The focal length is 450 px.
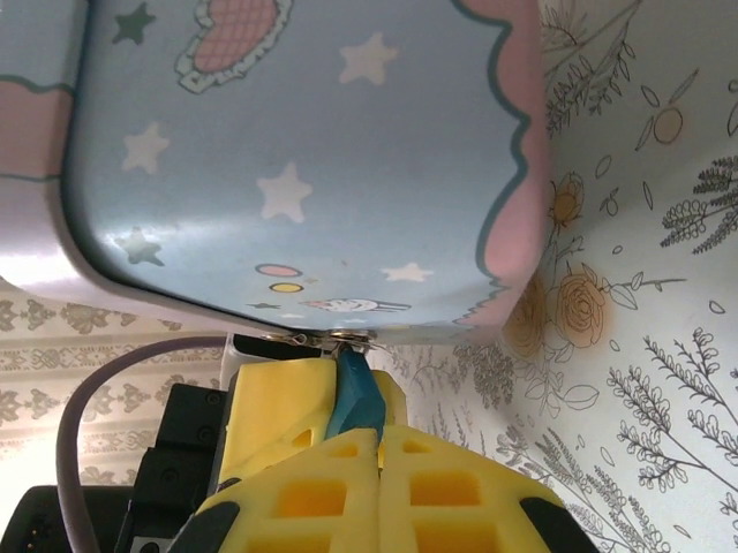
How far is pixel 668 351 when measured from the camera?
4.71 inches

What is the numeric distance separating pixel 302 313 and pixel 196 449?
0.104 metres

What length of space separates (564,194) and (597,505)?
108 millimetres

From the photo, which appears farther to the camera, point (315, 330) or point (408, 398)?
point (408, 398)

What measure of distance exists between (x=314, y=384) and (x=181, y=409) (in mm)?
82

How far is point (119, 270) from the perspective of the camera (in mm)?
64

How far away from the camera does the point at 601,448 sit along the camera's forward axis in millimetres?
148

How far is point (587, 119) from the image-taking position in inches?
5.89

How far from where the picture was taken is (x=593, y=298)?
0.150 meters

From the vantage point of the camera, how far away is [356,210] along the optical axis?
5.5 cm

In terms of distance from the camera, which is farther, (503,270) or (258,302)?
(258,302)

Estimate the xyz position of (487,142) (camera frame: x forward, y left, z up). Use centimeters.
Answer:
(5.2, -1.3, 1.6)

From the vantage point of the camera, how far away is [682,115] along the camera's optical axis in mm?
113

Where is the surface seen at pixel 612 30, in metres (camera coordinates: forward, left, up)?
(0.136, -0.074, 0.075)

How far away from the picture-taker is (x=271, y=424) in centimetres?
11.7

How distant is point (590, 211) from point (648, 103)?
0.037 meters

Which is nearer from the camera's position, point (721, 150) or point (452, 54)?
point (452, 54)
